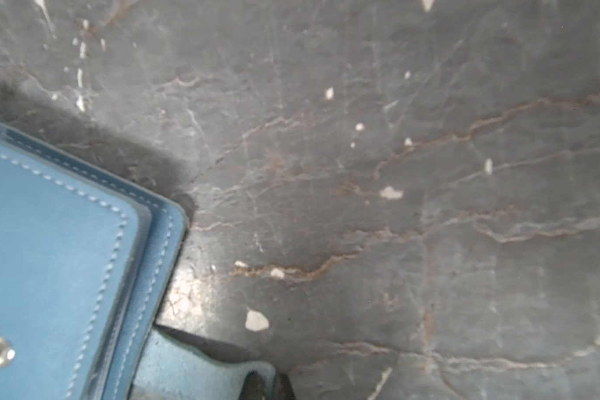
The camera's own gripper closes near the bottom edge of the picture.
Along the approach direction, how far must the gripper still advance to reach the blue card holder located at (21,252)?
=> 0.5 centimetres
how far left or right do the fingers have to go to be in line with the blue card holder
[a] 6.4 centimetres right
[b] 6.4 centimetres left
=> b
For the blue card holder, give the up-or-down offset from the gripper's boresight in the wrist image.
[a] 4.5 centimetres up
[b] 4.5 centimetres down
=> a
